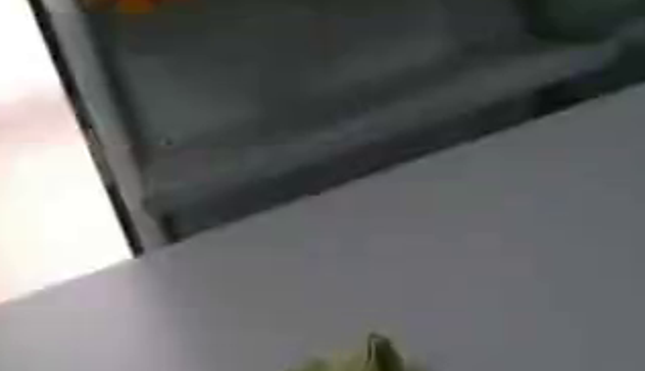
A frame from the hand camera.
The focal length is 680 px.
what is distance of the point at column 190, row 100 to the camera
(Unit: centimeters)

146.8 cm

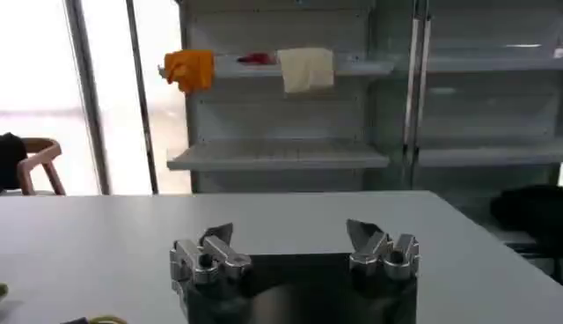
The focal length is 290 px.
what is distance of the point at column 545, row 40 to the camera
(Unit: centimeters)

132.5 cm

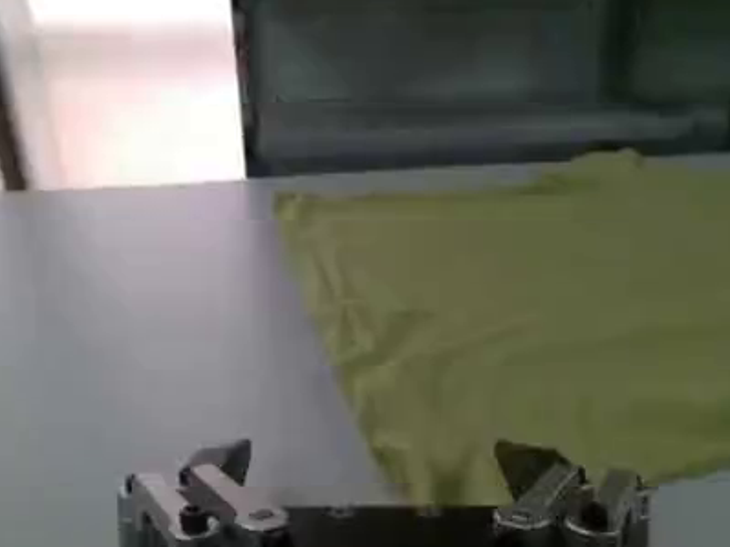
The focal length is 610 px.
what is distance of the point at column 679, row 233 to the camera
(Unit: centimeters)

47.9 cm

